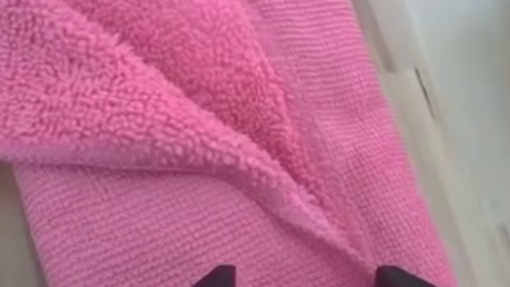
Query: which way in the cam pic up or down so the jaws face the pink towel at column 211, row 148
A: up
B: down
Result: A
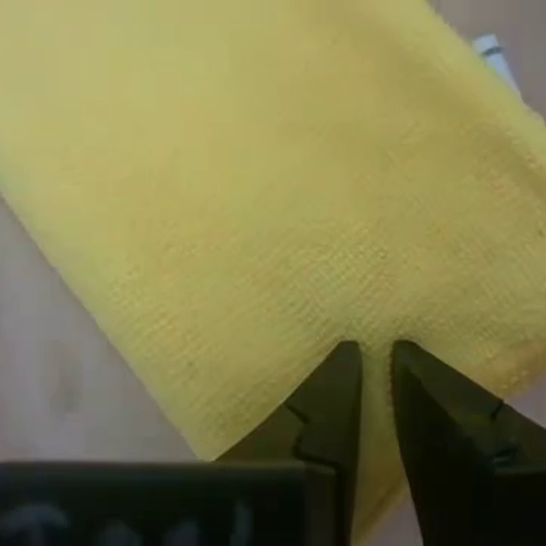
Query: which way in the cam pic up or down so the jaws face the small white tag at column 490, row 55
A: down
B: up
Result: B
